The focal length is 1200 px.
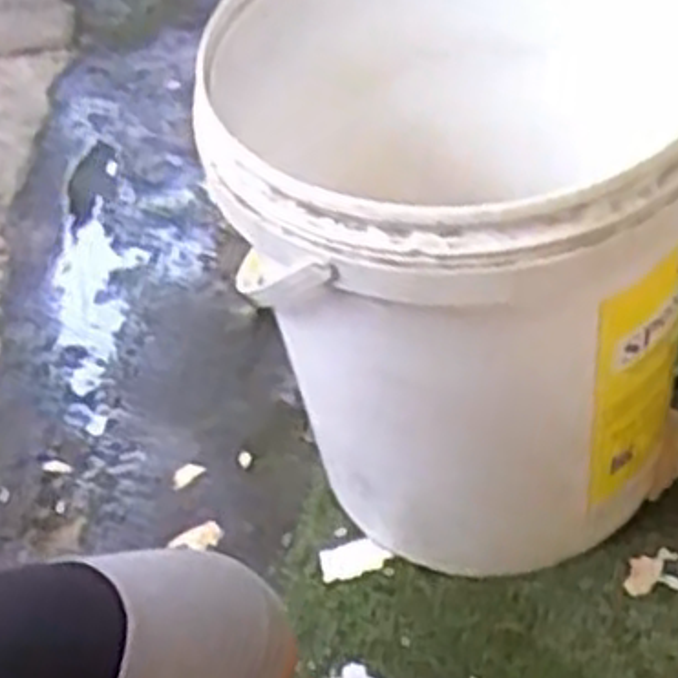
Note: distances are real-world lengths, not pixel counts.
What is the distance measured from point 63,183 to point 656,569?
858mm

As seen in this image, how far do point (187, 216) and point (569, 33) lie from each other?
557 mm

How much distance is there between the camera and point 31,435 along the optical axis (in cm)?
107.8

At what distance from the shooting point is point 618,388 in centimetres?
73.6

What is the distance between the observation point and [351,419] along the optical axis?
0.788 m

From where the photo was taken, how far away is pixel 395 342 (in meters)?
0.673

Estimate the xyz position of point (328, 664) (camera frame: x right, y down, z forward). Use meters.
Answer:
(-0.007, 0.228, 0.840)

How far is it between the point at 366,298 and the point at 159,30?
113.8cm

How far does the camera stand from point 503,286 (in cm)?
61.2

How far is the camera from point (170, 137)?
1.467 meters

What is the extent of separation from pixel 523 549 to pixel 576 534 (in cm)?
4.2

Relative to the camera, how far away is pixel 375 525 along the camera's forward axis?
89.4 centimetres

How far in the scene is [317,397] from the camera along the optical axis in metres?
0.830

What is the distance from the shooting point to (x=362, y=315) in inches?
26.54

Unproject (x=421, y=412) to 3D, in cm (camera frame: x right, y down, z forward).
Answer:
(5.0, 4.4, 71.2)

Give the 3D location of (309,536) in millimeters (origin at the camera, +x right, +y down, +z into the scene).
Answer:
(-21, 153, 928)
